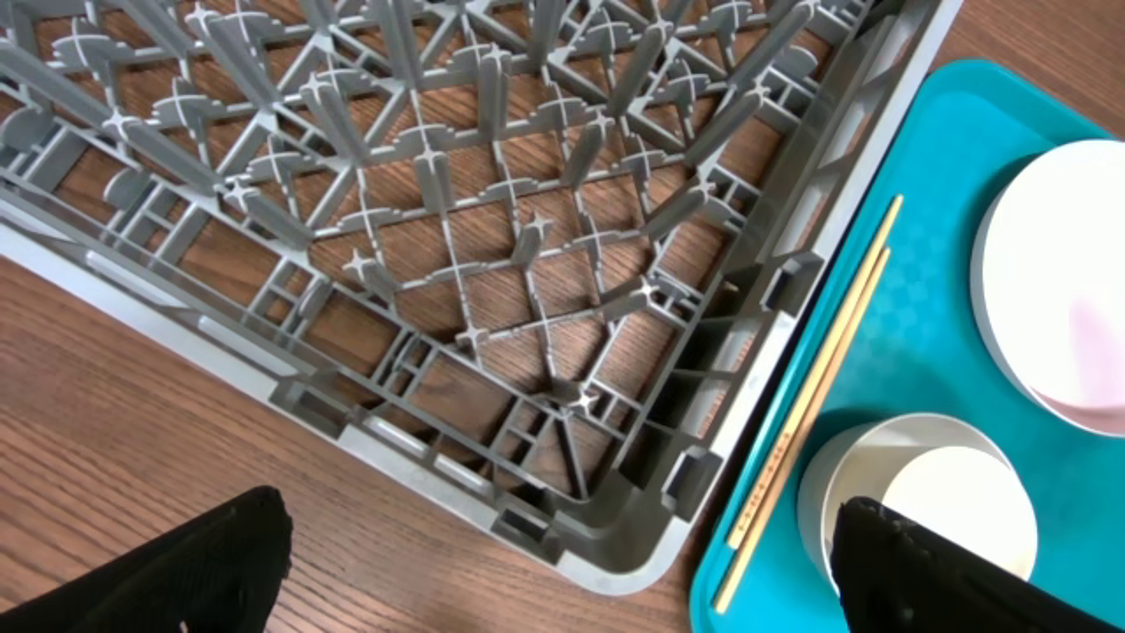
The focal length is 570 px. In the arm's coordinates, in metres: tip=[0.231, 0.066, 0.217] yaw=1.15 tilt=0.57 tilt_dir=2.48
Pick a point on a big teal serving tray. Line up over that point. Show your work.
Big teal serving tray: at (981, 123)
Where the gripper would land: (499, 416)
Error right in the picture ≈ 0.312 m
Error up in the picture ≈ 0.190 m
Picture right, in the arm's axes = (cos(yaw), sin(yaw)) = (cos(1.15), sin(1.15)) = (0.408, 0.913)
Picture up, in the arm's axes = (-sin(yaw), cos(yaw)) = (-0.913, 0.408)
Move = error right * picture right + error up * picture up = 0.312 * (0.408, 0.913) + 0.190 * (-0.913, 0.408) = (-0.046, 0.362) m
New position = tip + move = (0.231, 0.066) + (-0.046, 0.362) = (0.185, 0.428) m
Distance to move = sqrt((-0.046)^2 + 0.362^2) = 0.365 m
Lined up before the move (within 0.02 m)? 0.365 >= 0.02, so no
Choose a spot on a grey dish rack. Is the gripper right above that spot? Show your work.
Grey dish rack: at (603, 528)
Where the gripper would land: (499, 416)
Error right in the picture ≈ 0.046 m
Error up in the picture ≈ -0.047 m
Picture right, in the arm's axes = (cos(yaw), sin(yaw)) = (cos(1.15), sin(1.15)) = (0.408, 0.913)
Picture up, in the arm's axes = (-sin(yaw), cos(yaw)) = (-0.913, 0.408)
Move = error right * picture right + error up * picture up = 0.046 * (0.408, 0.913) + (-0.047) * (-0.913, 0.408) = (0.062, 0.023) m
New position = tip + move = (0.231, 0.066) + (0.062, 0.023) = (0.293, 0.089) m
Distance to move = sqrt(0.062^2 + 0.023^2) = 0.066 m
Lined up (within 0.02 m)? 0.066 >= 0.02, so no
